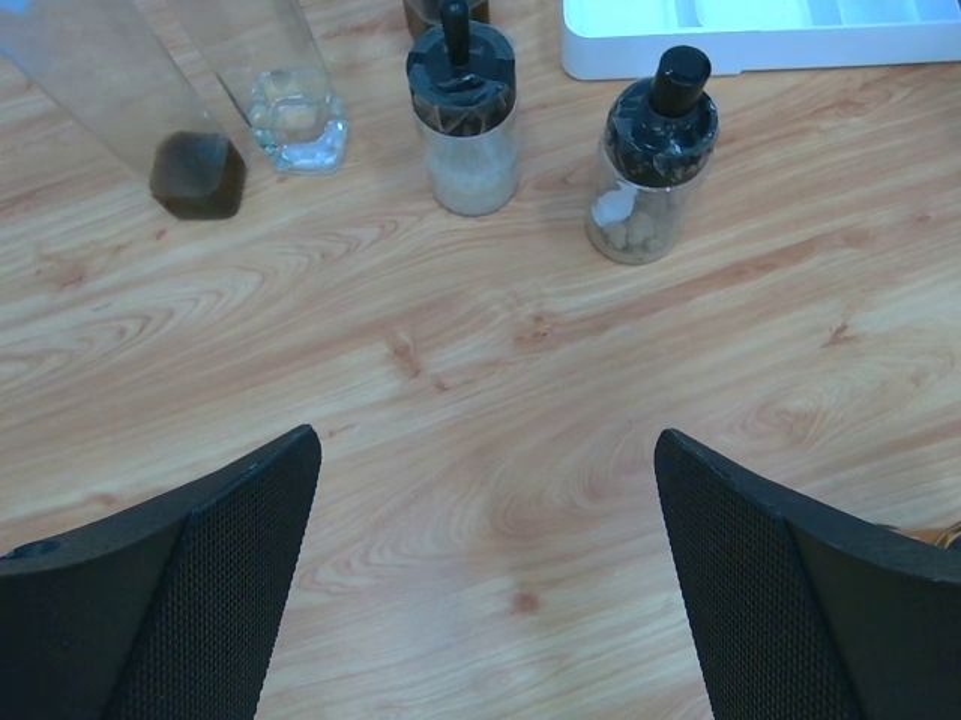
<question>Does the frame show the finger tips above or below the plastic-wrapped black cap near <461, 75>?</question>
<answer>below</answer>
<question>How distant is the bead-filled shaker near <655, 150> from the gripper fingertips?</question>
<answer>21.8 cm</answer>
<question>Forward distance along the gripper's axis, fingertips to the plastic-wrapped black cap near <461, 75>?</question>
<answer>24.5 cm</answer>
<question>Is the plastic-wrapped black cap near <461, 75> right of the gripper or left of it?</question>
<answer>left</answer>
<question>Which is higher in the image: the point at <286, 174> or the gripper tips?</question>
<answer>the point at <286, 174></answer>
